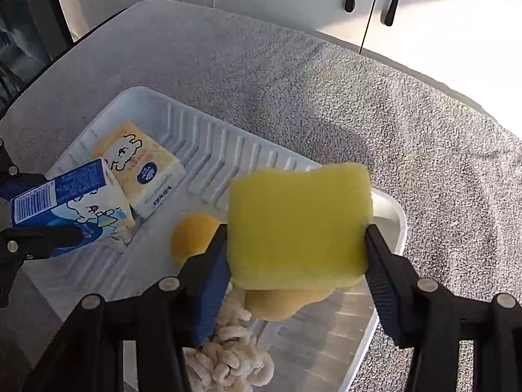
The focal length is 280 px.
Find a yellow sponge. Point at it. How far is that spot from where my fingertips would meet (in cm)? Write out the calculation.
Where the fingertips would meet: at (299, 236), depth ~ 12.9 cm
Yellow sponge: at (294, 227), depth ~ 11.4 cm
Forward = object depth - fingertip depth = 11.4 - 12.9 = -1.5 cm
Right of the fingertips ~ -0.2 cm
Down from the fingertips ~ -0.9 cm
Straight-line distance = sqrt(forward**2 + right**2 + down**2) = sqrt((-1.5)**2 + (-0.2)**2 + (-0.9)**2) = 1.8 cm
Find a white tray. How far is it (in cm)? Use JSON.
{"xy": [317, 347], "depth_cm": 15.6}
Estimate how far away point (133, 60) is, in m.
0.303
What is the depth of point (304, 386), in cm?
13.8
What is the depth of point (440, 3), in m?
0.306
